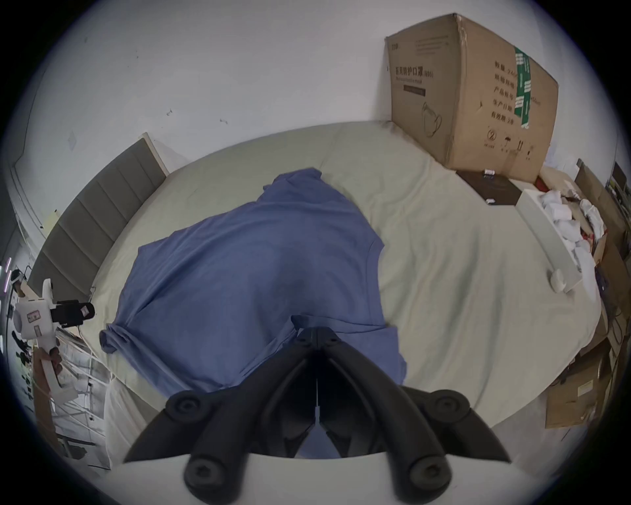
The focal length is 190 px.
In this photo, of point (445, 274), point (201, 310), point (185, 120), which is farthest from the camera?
point (185, 120)

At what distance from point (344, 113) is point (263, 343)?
3.496 feet

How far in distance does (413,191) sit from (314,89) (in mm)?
798

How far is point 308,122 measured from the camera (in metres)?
0.85

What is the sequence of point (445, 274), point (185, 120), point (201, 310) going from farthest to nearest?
point (185, 120) > point (201, 310) > point (445, 274)

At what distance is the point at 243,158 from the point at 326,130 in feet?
1.32

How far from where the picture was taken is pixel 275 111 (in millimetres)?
800

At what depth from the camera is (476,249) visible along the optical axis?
0.850 feet

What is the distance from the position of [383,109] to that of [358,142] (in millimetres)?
455

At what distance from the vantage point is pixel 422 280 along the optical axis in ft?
0.82

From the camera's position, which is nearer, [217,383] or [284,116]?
[217,383]

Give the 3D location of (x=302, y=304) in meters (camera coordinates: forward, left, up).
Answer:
(0.253, 0.018, -0.072)

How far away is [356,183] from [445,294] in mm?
315

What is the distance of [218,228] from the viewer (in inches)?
15.49

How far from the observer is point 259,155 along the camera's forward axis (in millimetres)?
680

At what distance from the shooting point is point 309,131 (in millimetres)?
775

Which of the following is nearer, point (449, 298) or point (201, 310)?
point (449, 298)

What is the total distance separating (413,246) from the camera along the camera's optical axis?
0.947 feet

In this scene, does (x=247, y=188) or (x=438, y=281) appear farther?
(x=247, y=188)

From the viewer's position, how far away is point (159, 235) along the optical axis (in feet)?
1.53

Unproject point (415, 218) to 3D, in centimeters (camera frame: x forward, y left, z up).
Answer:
(32.7, -19.6, 6.7)

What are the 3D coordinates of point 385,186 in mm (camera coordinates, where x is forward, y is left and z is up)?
(401, -163, 155)

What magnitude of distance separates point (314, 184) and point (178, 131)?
3.660 ft
